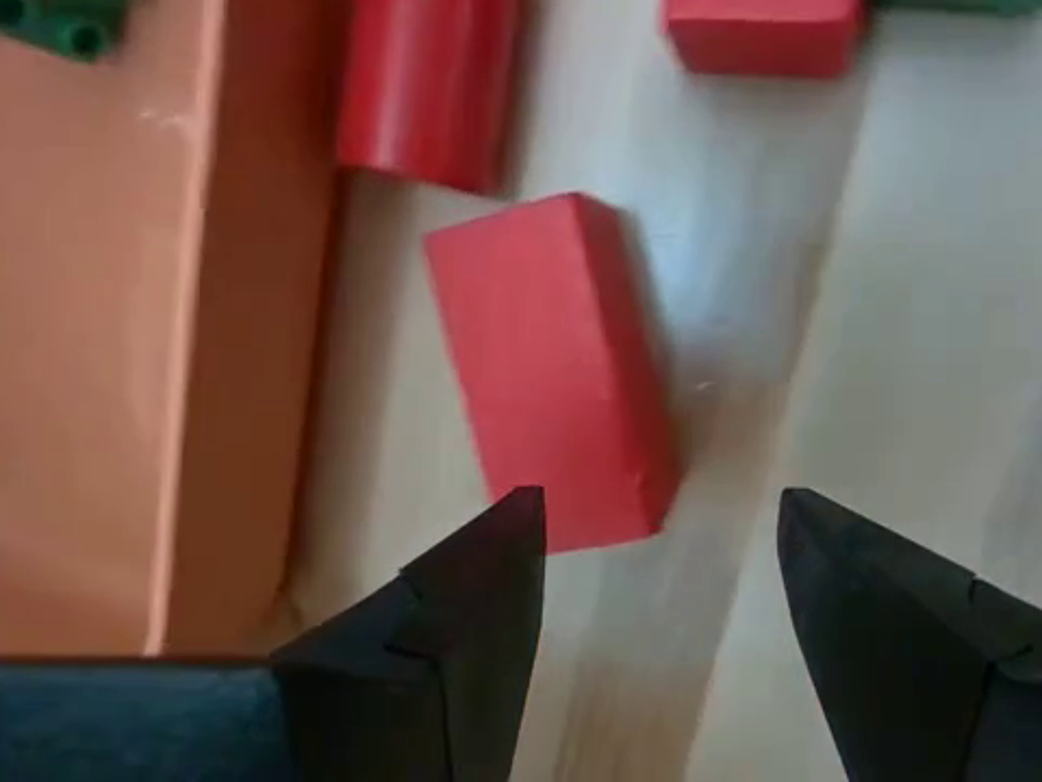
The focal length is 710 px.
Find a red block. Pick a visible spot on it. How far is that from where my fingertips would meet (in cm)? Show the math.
Where the fingertips would meet: pixel (670, 520), depth ≈ 11.0 cm
Red block: pixel (528, 263), depth ≈ 12.1 cm
Ahead = object depth − fingertip depth = 12.1 − 11.0 = 1.1 cm
Right of the fingertips ≈ -2.3 cm
Down from the fingertips ≈ -4.2 cm
Straight-line distance = √(ahead² + right² + down²) = √(1.1² + (-2.3)² + (-4.2)²) = 4.9 cm
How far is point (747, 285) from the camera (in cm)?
14.2
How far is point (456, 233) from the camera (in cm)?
12.2
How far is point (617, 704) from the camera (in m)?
0.162
